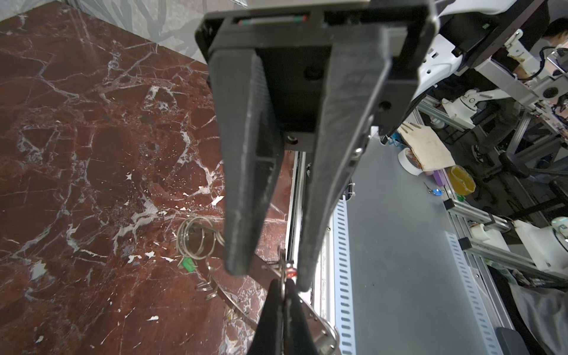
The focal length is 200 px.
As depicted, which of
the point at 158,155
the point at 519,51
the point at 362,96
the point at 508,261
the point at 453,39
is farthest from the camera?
the point at 508,261

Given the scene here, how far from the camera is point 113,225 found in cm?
31.4

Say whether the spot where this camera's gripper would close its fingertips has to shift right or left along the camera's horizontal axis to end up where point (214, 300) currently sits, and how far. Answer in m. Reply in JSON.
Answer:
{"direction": "left", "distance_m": 0.105}

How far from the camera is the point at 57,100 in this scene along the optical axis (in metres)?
0.386

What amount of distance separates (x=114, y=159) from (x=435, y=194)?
87.0 centimetres

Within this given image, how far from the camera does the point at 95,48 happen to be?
1.597 ft

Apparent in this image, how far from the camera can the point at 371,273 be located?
1.394ft

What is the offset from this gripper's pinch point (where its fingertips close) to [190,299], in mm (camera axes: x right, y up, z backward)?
(-138, -121, -205)

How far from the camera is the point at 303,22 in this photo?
0.079 metres

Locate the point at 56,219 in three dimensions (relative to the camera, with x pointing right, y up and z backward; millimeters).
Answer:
(-335, -58, -294)

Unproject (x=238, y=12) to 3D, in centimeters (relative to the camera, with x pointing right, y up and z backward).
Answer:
(-2.0, 7.0, -9.0)

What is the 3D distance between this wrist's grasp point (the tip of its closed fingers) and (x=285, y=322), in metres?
0.024

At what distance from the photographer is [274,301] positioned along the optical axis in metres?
0.077

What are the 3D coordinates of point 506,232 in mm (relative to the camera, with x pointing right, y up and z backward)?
(779, -182, -693)

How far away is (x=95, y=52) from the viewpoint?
480 millimetres

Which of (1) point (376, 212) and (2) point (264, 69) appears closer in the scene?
(2) point (264, 69)

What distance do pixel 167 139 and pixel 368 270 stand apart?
502mm

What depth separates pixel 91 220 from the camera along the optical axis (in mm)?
307

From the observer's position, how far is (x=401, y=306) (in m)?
0.410

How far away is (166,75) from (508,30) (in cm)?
66.2

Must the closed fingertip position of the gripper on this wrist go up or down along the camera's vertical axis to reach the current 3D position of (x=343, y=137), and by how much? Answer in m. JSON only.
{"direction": "up", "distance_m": 0.063}

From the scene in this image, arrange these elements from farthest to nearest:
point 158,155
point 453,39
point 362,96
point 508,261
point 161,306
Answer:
point 508,261
point 158,155
point 453,39
point 161,306
point 362,96

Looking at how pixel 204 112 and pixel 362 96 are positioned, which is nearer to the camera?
pixel 362 96

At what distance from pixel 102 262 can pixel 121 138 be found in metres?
0.220

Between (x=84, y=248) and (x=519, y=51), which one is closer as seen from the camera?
(x=84, y=248)

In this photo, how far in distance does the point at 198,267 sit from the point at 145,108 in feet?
1.156

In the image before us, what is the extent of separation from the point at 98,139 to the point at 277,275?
1.364 ft
